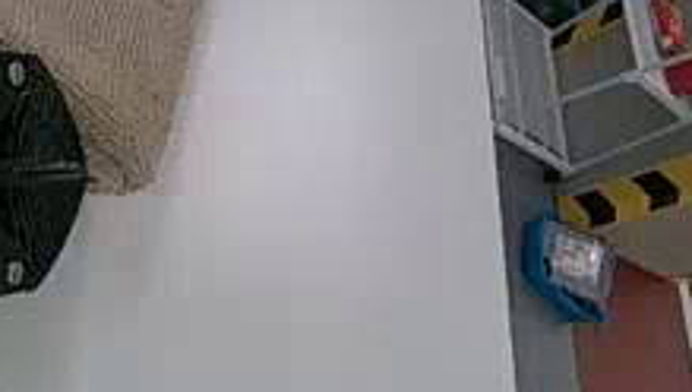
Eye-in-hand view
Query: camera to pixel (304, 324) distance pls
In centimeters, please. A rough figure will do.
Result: Roughly 28 cm.
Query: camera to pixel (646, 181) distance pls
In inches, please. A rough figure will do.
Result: Approximately 79 in.
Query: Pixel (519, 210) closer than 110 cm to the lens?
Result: Nope.
